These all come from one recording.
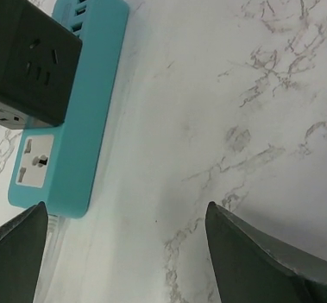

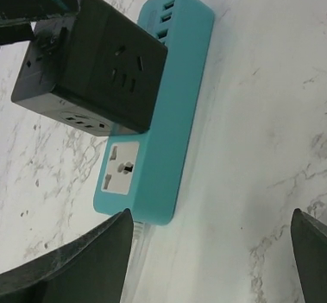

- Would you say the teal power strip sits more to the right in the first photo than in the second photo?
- no
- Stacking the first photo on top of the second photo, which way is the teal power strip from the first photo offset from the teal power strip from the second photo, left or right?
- left
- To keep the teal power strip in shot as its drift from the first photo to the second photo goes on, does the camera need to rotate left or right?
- right
